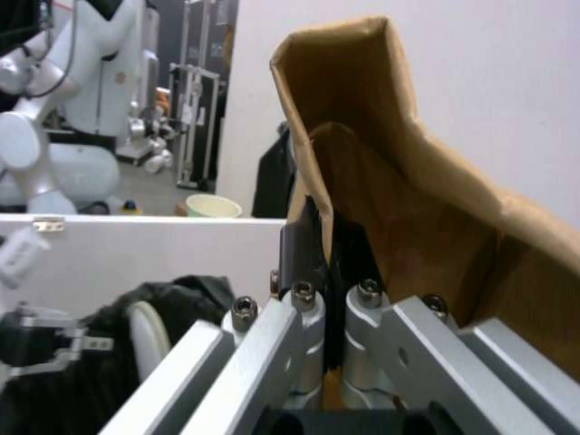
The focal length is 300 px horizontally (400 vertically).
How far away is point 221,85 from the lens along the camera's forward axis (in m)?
2.43

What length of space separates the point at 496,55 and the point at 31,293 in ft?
3.74

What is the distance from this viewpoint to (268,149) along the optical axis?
1511 mm

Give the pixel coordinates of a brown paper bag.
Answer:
(423, 199)

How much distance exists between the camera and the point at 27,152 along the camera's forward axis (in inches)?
27.65

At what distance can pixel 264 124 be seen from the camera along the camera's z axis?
1.61m

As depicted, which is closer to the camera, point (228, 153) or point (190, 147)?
point (228, 153)

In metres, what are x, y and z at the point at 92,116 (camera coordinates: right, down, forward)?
(-0.636, -0.243, 0.945)

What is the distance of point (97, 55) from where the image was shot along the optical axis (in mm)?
809

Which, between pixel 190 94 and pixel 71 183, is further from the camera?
pixel 190 94

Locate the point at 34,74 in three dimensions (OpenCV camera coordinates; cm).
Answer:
(-64.4, -26.8, 73.9)

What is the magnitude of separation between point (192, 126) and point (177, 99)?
0.662ft

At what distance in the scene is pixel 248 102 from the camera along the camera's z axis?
69.03 inches

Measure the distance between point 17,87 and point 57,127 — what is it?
186 mm

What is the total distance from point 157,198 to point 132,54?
51.69 inches

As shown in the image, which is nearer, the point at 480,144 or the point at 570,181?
the point at 570,181

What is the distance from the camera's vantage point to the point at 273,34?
5.095 ft

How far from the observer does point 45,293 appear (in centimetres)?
57.5
